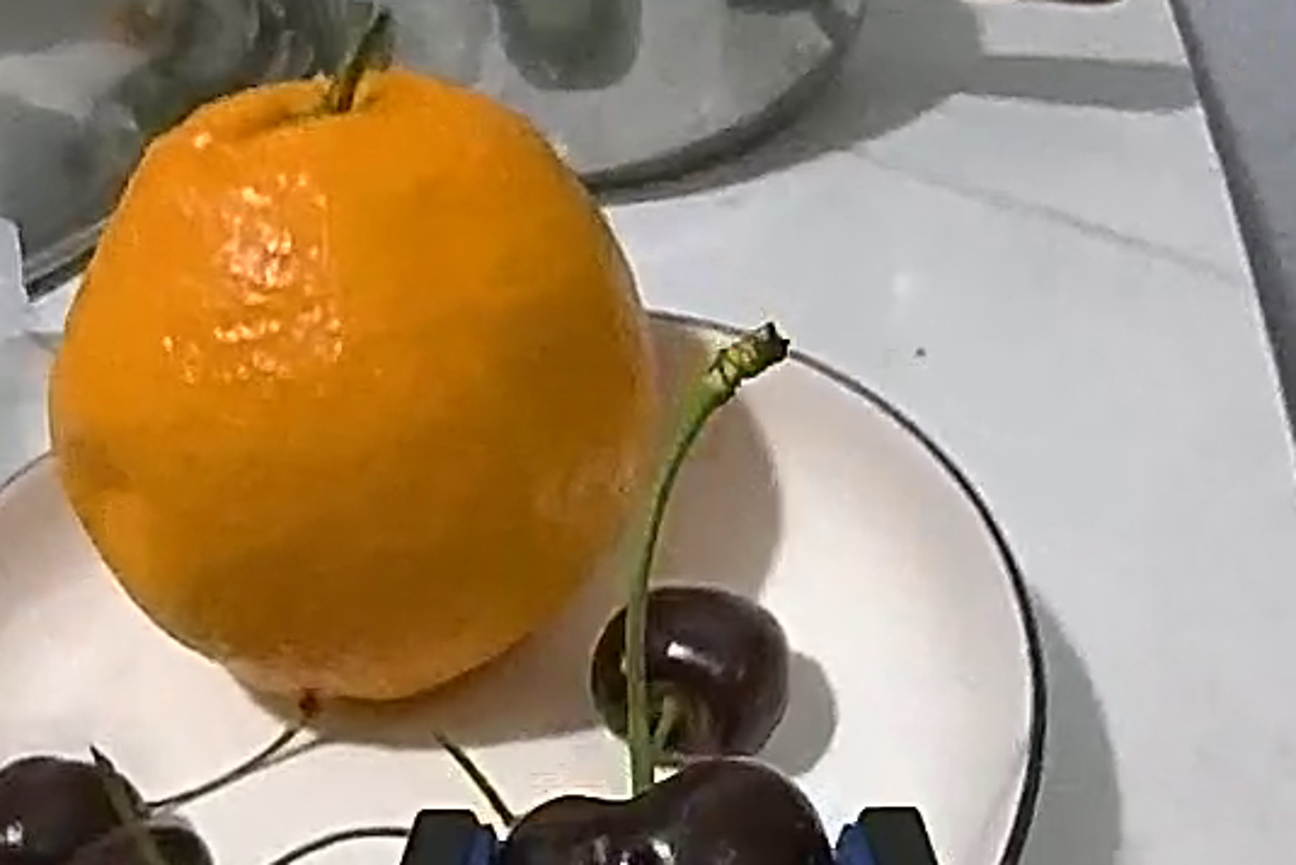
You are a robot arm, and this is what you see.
Would a 0.1 meters gap between the fingers be too small for the orange located at x=352, y=388?
A) No
B) Yes

A) No

right or left: where does the orange located at x=352, y=388 have to go to get to the plate located at x=824, y=507?
A) left
B) right

B) right

